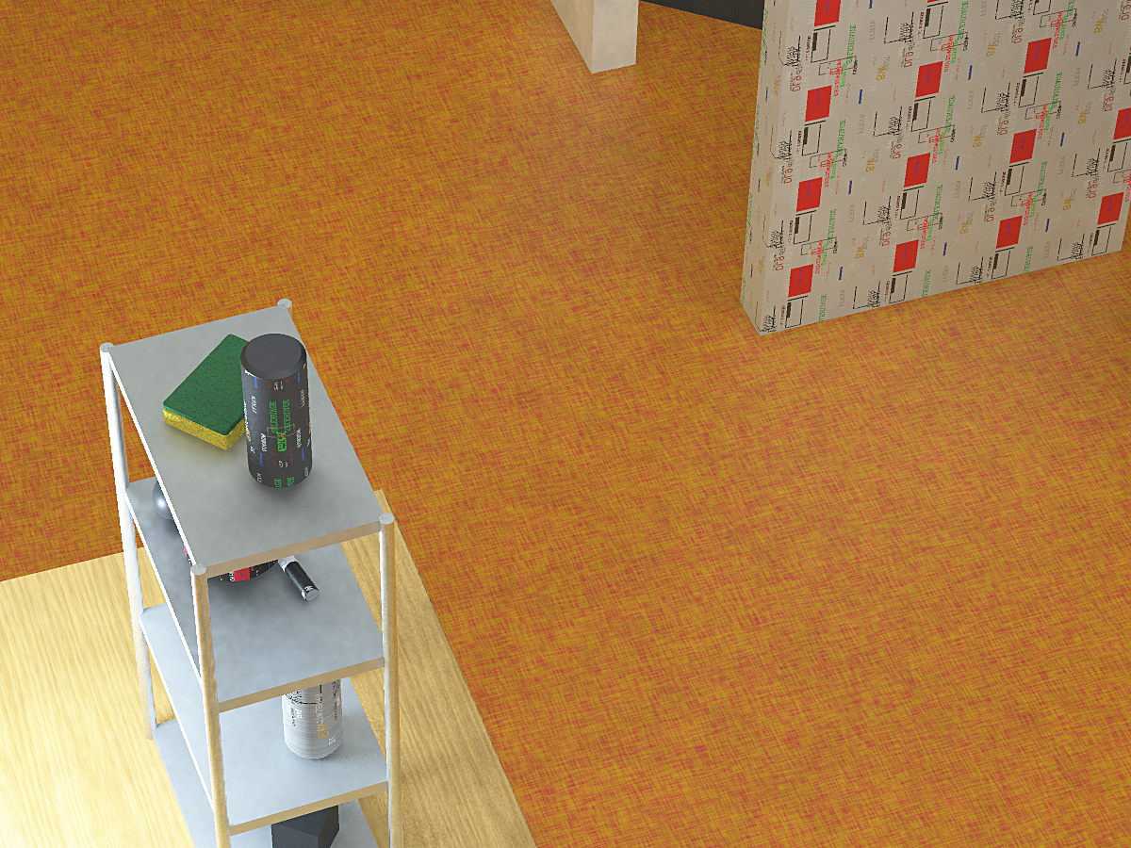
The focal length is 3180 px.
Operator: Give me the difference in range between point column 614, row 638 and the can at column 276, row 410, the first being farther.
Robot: Approx. 4.8 feet.
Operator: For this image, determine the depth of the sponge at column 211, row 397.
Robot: Approx. 8.8 feet.
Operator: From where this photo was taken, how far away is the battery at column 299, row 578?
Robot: Approx. 9.1 feet.
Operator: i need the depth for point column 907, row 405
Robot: Approx. 14.2 feet.
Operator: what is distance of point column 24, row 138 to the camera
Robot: Approx. 15.3 feet.
